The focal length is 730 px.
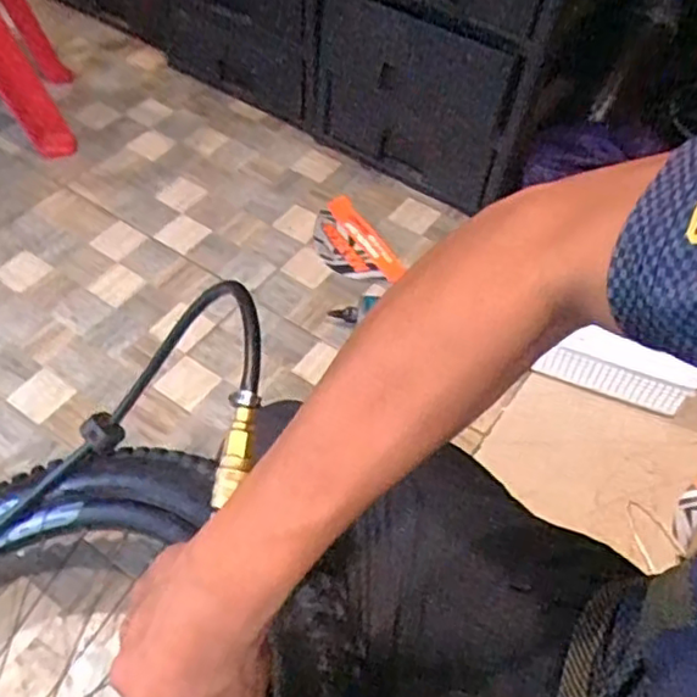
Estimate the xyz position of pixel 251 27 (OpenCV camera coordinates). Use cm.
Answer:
(-16.6, -55.0, 125.1)

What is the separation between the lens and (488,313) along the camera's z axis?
31.8 centimetres

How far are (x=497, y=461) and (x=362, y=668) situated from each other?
48.6cm

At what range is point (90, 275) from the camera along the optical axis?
109.3 centimetres

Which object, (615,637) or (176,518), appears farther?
(176,518)

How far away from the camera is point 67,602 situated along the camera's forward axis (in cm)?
81.2

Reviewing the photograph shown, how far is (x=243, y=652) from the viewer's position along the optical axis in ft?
1.177

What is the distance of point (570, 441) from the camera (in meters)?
0.925

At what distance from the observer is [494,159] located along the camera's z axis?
3.761 feet

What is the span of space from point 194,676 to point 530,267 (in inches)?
10.09

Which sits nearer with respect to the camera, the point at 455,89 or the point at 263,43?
the point at 455,89

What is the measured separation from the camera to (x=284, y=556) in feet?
1.143

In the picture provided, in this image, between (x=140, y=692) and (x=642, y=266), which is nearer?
(x=642, y=266)

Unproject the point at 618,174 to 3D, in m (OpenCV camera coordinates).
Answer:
(0.117, -0.075, 0.315)

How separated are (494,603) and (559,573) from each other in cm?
5.3

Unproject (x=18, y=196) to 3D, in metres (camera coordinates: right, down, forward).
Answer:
(-0.537, -0.247, 1.190)

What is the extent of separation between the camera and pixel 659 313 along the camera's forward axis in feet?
0.891

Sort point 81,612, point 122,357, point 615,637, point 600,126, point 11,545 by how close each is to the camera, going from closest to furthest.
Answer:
1. point 615,637
2. point 11,545
3. point 81,612
4. point 122,357
5. point 600,126

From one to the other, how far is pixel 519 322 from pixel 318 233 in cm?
87.3

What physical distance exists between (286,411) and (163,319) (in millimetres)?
427

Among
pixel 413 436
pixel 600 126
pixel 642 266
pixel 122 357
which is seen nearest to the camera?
pixel 642 266

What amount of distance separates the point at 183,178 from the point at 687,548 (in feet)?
3.066

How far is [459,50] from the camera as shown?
1.020 m
